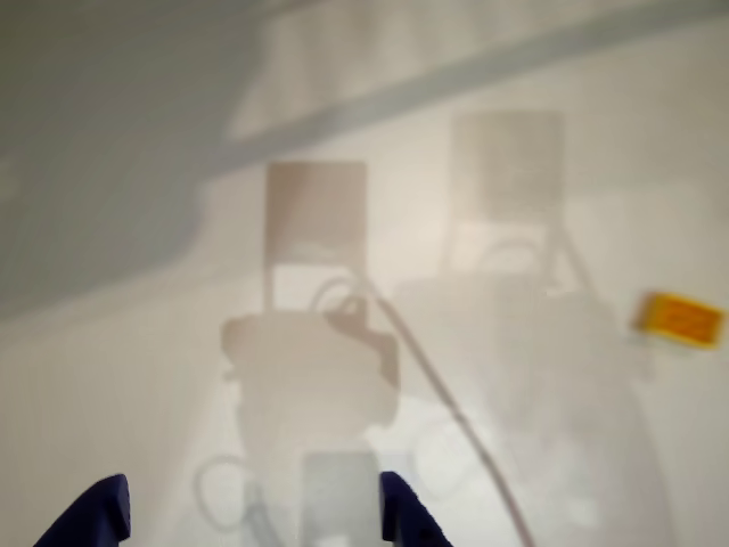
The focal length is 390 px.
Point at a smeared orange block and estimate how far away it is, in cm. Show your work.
Pixel: (682, 318)
Opposite edges: (672, 340), (685, 296)
Apparent size = √((685 − 672)² + (340 − 296)²) = 46 px
Actual size ≈ 2.1 cm
Depth = focal length × actual size ÷ apparent size = 390 × 2.1 ÷ 46 = 17.8 cm
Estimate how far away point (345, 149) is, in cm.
21.7
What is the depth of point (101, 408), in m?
0.23
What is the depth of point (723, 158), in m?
0.18
